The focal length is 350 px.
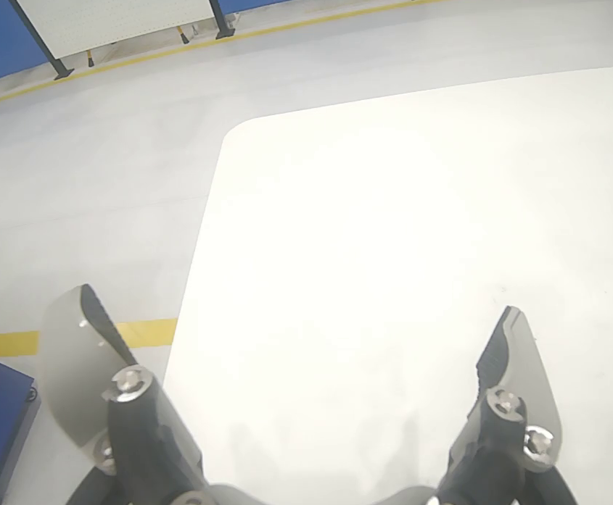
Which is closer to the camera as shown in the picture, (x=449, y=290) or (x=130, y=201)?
(x=449, y=290)

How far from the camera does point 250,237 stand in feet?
1.28

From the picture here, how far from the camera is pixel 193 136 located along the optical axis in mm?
1980

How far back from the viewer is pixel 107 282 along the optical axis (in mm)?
1383

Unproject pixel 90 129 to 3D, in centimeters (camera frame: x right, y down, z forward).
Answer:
(-137.7, -78.3, 232.1)

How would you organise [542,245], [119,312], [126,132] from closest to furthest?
[542,245] → [119,312] → [126,132]

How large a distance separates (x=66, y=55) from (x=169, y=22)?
0.99 metres

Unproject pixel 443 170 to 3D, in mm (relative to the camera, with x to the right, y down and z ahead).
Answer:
(157, -94, 402)

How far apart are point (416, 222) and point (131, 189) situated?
5.708ft

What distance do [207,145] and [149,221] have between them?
54.4 centimetres

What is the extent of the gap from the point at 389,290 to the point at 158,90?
8.783 feet

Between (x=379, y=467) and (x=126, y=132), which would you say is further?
(x=126, y=132)

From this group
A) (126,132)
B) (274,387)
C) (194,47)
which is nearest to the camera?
(274,387)

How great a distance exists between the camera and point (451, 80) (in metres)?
1.83

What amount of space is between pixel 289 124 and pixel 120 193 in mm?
1539

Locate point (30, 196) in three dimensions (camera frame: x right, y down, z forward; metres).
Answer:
(-1.508, -0.306, 1.951)

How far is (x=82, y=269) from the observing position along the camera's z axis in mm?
1466

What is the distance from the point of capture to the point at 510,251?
31.4cm

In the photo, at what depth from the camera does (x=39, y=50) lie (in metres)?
3.06

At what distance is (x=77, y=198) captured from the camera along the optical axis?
1.82 m

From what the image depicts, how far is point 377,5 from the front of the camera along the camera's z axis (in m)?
2.67

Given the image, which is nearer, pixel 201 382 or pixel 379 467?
pixel 379 467

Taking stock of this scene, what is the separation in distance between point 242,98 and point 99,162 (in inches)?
35.04
